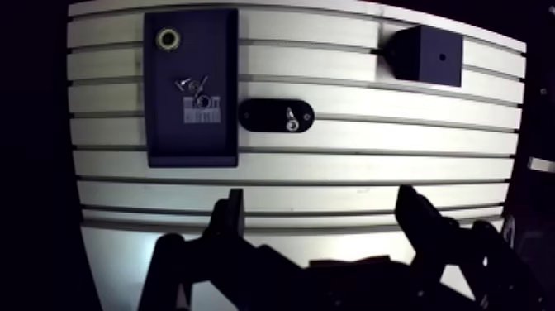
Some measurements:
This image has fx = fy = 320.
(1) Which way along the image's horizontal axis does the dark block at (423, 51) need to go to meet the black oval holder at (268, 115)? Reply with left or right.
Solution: Left.
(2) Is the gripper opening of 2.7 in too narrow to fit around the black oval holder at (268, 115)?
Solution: No.
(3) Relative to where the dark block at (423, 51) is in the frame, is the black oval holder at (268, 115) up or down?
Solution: Down.
